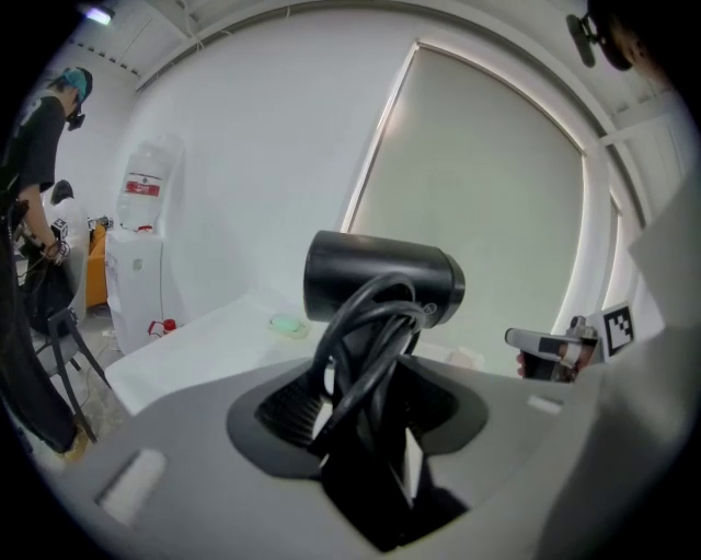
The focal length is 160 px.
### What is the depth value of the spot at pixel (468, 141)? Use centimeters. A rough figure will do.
55 centimeters

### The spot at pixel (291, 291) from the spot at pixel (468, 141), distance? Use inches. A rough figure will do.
41 inches

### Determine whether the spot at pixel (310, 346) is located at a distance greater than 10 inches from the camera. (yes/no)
yes

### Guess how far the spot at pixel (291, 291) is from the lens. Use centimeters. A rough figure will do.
57 centimeters

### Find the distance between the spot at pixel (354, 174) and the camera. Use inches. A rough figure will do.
20 inches

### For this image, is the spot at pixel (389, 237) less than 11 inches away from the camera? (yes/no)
no

